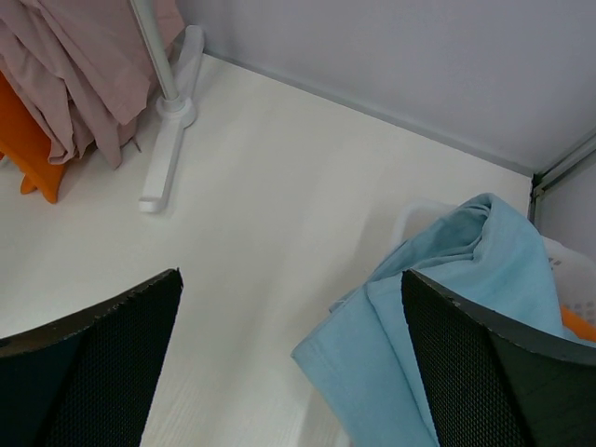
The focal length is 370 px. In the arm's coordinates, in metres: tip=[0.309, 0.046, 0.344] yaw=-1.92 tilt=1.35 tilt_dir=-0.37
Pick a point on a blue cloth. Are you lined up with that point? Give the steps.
Blue cloth: at (482, 250)
Going straight down, the gripper lands at: (259, 368)
Error right in the image ≈ 0.184 m
Error up in the image ≈ 0.077 m
Image right, in the arm's axes = (cos(yaw), sin(yaw)) = (cos(-1.92), sin(-1.92)) = (-0.342, -0.940)
Image up, in the arm's axes = (-sin(yaw), cos(yaw)) = (0.940, -0.342)
Move = error right · image right + error up · image up = 0.184 · (-0.342, -0.940) + 0.077 · (0.940, -0.342) = (0.009, -0.199) m
New position = tip + move = (0.309, 0.046) + (0.009, -0.199) = (0.318, -0.153) m
Length of the move = √(0.009² + (-0.199)²) = 0.199 m
Lined up (within 0.02 m)? 0.199 ≥ 0.02, so no
